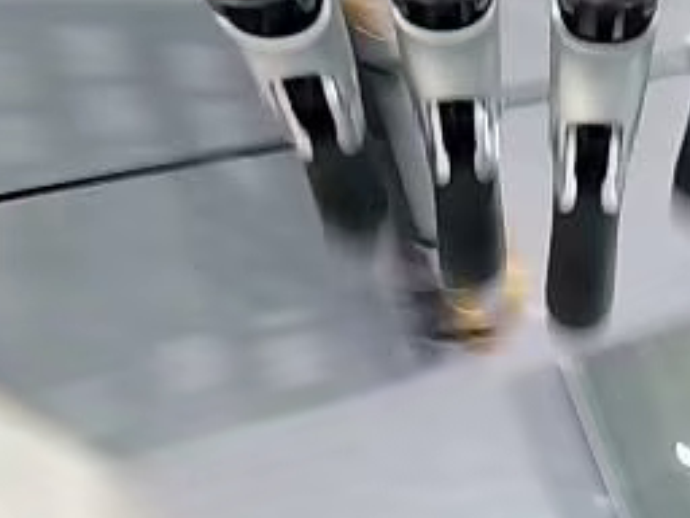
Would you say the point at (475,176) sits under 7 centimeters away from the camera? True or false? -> false
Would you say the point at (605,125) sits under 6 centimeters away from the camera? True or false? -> false
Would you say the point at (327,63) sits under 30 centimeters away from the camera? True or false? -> true
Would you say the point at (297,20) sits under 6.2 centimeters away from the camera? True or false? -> false
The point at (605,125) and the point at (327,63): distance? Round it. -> 2 inches
